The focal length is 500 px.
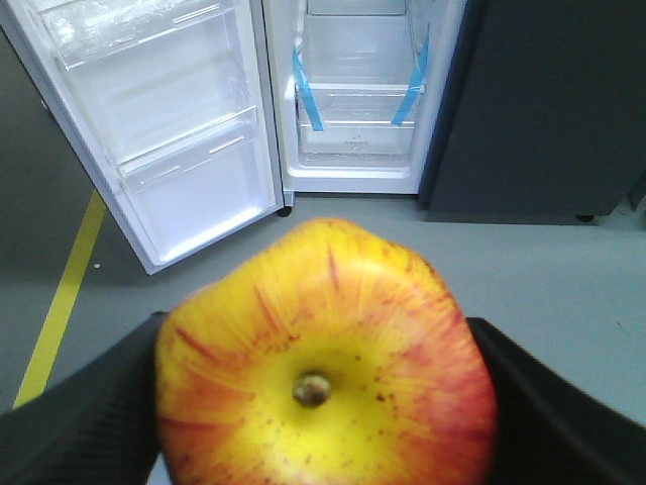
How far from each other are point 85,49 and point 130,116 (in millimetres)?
168

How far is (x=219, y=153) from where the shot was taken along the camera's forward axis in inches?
39.02

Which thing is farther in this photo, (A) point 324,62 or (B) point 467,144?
(A) point 324,62

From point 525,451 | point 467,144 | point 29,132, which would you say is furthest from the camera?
point 29,132

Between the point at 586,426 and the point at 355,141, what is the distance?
3.985 ft

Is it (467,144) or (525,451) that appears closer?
(525,451)

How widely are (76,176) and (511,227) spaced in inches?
48.08

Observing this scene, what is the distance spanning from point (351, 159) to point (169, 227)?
50.2 cm

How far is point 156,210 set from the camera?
104.6cm

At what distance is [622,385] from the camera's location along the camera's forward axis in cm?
108.5

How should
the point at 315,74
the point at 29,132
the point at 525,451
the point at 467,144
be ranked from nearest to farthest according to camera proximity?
the point at 525,451
the point at 467,144
the point at 315,74
the point at 29,132

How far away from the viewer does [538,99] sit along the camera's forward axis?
97.1 centimetres

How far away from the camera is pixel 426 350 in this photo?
9.4 centimetres

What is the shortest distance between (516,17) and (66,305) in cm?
114.2

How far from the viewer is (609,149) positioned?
3.537 feet

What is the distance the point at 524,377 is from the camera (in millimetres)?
91

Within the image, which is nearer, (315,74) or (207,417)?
(207,417)

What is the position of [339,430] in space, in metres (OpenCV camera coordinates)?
(0.003, 0.038, 0.094)

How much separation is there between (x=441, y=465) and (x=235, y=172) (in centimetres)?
105.6

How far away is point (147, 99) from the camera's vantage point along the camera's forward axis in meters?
0.837

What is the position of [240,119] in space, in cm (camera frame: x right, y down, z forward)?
(-15.8, -21.0, 97.2)

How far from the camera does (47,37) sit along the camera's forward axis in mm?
670

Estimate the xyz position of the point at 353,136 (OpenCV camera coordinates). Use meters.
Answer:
(0.080, -0.226, 1.247)
